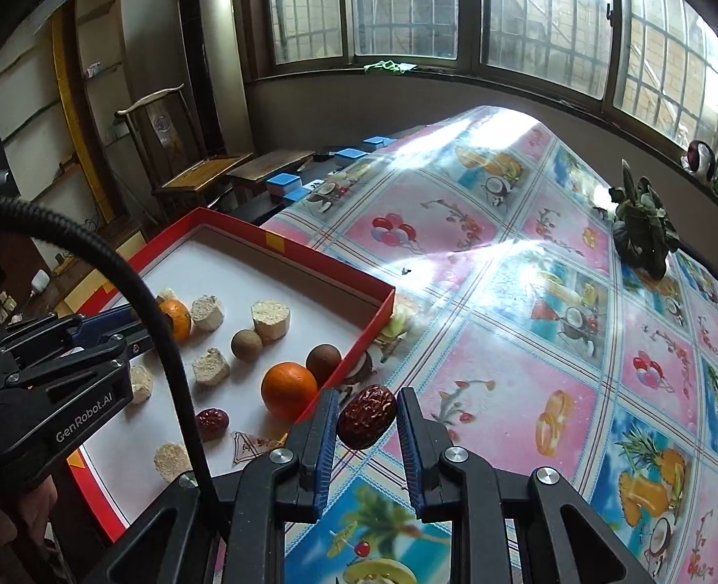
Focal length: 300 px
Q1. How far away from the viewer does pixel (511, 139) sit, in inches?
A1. ~15.2 in

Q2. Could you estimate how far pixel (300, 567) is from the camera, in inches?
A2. ~4.4 in

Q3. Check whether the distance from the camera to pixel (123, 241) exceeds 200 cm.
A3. No

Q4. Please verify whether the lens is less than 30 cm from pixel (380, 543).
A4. Yes

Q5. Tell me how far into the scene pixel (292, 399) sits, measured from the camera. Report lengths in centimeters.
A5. ~16.1 cm

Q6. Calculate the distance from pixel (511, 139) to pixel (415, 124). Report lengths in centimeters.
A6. ~98.7 cm

